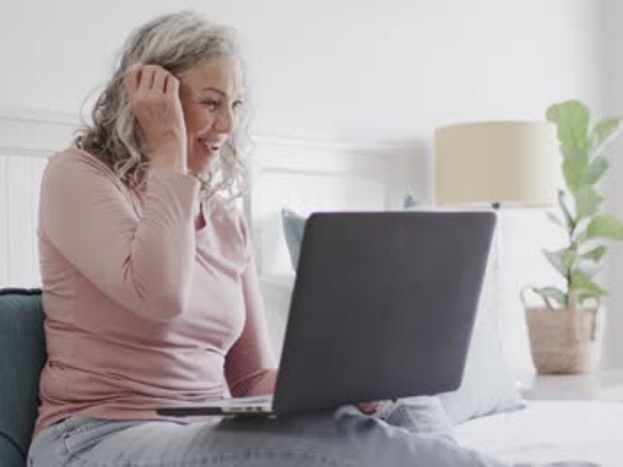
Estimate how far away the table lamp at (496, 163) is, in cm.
331.4
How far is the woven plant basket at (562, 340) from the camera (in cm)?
363.1
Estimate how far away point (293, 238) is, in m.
2.69
